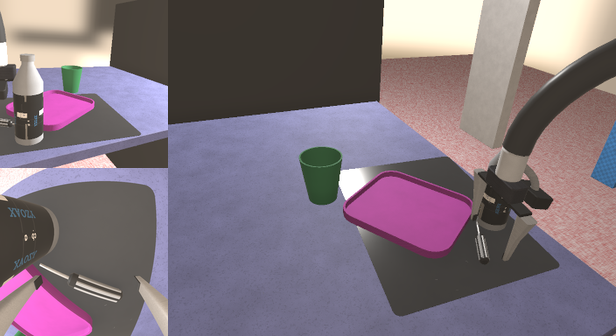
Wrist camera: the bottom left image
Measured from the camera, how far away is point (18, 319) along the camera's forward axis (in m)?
0.185

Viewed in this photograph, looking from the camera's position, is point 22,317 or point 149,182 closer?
point 149,182

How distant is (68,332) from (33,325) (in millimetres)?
97

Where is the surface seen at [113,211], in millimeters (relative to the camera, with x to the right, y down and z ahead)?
(31, -45, 99)

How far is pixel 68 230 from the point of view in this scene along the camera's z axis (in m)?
0.111

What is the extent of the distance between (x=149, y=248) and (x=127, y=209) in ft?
0.184

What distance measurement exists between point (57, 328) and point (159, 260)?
0.756 ft

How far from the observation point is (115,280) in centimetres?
12.0

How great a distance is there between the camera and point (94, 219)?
104mm

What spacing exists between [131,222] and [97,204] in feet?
0.142

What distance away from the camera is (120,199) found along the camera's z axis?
94mm

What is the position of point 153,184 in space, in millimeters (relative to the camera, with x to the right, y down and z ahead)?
(86, -87, 82)

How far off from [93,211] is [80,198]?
0.023 m

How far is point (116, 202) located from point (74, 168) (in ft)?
0.225

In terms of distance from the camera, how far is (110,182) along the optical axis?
0.090 metres

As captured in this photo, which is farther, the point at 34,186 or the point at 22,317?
the point at 22,317

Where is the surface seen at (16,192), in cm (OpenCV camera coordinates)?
(-10.4, -8.8, 10.5)

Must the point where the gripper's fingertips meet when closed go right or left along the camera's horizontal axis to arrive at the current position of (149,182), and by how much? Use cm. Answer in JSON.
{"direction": "right", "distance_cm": 7.8}

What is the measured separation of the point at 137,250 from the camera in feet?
0.350

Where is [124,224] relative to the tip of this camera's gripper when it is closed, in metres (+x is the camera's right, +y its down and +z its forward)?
(0.044, -0.063, -0.001)

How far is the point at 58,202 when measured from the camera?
10.3 centimetres

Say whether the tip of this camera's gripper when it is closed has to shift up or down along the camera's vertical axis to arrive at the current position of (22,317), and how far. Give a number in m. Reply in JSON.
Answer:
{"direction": "down", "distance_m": 0.128}

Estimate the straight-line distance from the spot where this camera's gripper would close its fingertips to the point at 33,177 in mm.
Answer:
154

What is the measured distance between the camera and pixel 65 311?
0.142 meters
